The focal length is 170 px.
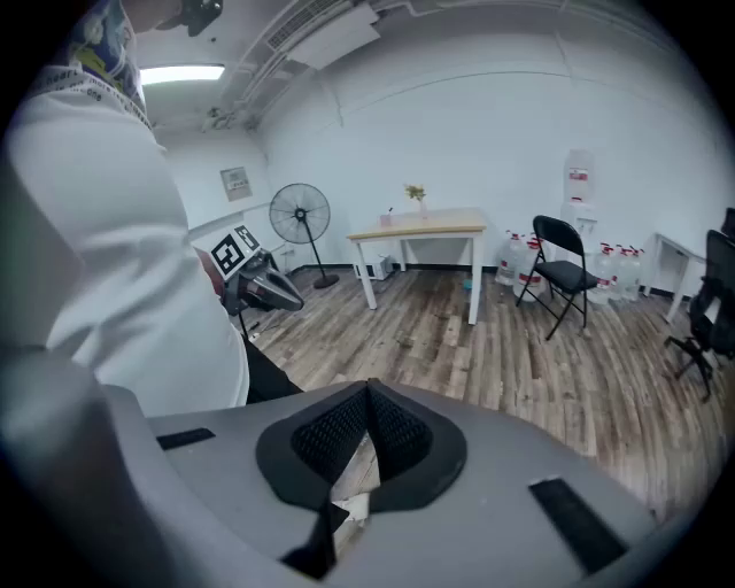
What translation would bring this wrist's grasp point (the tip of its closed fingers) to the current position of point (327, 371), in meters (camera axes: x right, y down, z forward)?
(-0.287, 0.506, 1.058)

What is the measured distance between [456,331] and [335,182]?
2.501 m

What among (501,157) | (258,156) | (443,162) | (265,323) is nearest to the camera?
(501,157)

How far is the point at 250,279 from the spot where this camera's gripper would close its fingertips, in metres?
0.276

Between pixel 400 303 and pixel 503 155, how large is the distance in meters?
1.774

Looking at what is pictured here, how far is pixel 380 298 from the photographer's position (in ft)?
6.031

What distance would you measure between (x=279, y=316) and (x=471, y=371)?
2033 mm

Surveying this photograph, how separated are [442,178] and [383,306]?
1.501 m

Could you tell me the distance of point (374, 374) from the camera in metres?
1.055

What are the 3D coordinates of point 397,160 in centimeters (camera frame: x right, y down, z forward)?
(33.5, -154.4, 169.9)

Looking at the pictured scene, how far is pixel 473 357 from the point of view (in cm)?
94.6

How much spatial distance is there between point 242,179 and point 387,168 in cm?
232.9

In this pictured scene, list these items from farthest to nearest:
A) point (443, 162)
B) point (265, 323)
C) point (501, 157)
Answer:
1. point (265, 323)
2. point (443, 162)
3. point (501, 157)

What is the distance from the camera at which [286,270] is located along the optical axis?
3099 mm

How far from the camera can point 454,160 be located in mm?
1396

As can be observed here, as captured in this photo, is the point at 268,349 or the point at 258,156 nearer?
the point at 268,349

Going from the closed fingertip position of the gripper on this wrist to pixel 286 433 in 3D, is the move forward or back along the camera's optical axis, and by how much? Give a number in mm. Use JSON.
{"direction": "back", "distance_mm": 55}

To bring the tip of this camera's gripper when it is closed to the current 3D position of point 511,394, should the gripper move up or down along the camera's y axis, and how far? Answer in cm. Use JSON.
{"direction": "down", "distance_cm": 46.9}

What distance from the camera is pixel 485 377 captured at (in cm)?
81.2

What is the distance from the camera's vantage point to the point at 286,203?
204.4cm

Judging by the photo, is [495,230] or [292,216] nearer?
[495,230]

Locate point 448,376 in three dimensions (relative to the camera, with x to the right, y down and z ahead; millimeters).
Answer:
(462, 480, 901)

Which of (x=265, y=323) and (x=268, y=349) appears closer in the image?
(x=268, y=349)

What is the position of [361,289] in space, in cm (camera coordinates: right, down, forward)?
(-9.4, -4.4, 208.9)

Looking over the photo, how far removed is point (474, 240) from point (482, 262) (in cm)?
110.7

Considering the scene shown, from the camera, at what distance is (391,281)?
6.874ft

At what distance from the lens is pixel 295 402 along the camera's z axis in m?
0.075
